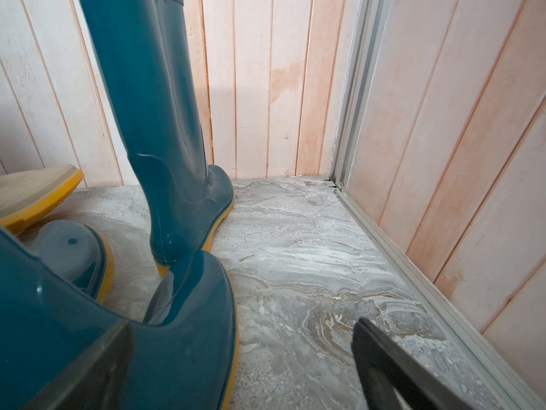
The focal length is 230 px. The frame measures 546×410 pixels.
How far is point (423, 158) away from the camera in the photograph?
35.7cm

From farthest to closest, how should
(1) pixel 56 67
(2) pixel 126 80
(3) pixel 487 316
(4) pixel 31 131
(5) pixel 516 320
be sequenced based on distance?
(4) pixel 31 131 → (1) pixel 56 67 → (3) pixel 487 316 → (5) pixel 516 320 → (2) pixel 126 80

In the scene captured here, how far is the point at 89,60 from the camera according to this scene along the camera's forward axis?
37.0 centimetres

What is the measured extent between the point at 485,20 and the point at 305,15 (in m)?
0.239

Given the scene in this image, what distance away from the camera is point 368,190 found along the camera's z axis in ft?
1.550

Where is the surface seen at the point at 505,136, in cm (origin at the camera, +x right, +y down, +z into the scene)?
(23.4, -6.5, 26.6)

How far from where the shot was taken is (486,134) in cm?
28.2

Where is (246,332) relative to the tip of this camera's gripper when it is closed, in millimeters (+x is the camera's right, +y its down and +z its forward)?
(-15, 65, 124)

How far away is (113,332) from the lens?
72mm

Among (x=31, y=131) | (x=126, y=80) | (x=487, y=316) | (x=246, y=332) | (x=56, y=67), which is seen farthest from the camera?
(x=31, y=131)

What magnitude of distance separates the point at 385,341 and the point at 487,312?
292 millimetres

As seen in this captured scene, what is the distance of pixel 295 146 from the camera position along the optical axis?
0.493 metres

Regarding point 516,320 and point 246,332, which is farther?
point 516,320

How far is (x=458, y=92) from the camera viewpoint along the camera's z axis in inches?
12.02

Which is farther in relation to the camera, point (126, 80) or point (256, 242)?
point (256, 242)

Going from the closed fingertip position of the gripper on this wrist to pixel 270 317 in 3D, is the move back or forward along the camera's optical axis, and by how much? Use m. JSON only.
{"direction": "forward", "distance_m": 0.140}

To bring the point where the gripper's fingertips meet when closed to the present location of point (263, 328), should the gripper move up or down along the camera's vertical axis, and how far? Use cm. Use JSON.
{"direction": "down", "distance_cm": 6.3}

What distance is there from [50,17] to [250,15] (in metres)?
0.338

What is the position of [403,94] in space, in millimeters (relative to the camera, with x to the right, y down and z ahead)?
(198, -159, 380)

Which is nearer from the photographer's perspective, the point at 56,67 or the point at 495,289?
the point at 495,289

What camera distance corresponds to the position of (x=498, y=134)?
0.892ft

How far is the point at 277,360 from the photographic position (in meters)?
0.204

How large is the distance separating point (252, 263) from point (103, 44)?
0.243 metres

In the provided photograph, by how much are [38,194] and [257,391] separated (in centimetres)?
35.8

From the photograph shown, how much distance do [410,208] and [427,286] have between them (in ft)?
0.374

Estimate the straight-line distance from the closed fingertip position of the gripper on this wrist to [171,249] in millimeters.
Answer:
168

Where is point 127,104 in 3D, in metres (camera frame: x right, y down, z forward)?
(-0.104, -0.067, 0.150)
